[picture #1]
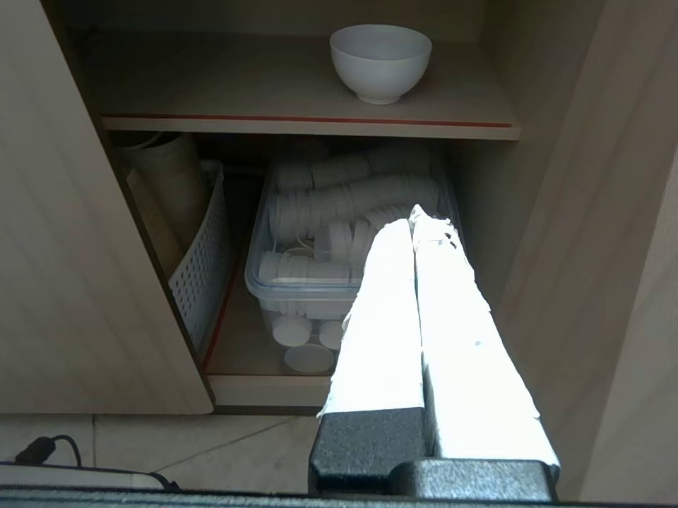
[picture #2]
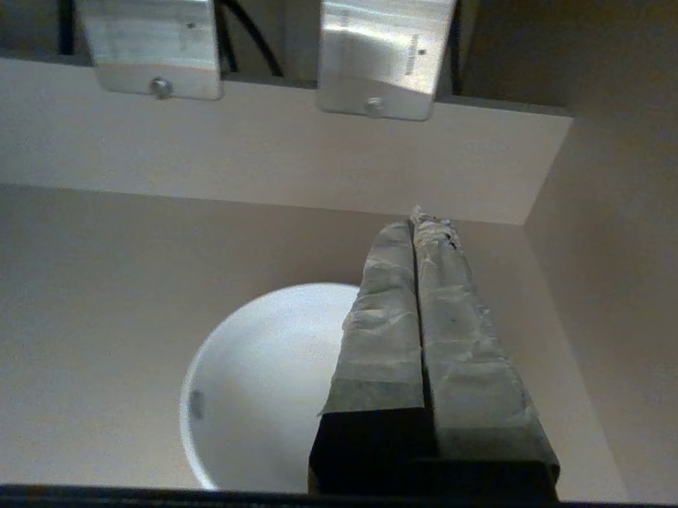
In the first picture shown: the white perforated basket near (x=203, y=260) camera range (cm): 74.8
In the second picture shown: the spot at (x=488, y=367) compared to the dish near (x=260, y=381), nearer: spot at (x=488, y=367)
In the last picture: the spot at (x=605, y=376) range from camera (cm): 24.9
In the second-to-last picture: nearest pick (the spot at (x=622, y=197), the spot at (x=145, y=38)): spot at (x=622, y=197)
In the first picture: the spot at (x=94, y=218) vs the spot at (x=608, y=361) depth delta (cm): 12.0
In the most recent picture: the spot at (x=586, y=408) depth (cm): 25.8
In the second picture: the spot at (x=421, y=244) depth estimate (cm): 11.1
